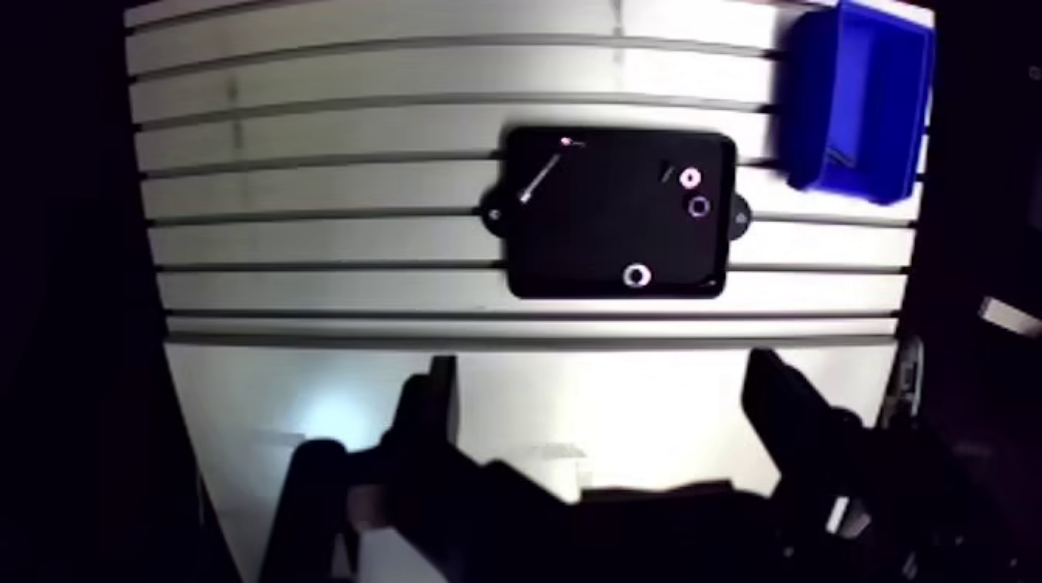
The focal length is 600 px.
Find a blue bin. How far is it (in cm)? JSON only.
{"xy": [805, 96], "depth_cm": 44.3}
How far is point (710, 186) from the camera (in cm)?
49.8
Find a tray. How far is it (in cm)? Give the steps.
Location: (605, 241)
Edges: (614, 127), (614, 298)
Span in pixels = 298 - 127 = 171 px
True span: about 15.2 cm
Depth = focal length * true span / span in pixels = 600 * 15.2 / 171 = 53.3 cm
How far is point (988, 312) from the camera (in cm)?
140.6
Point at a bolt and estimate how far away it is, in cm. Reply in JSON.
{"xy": [537, 177], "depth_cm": 49.5}
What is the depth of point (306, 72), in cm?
47.8
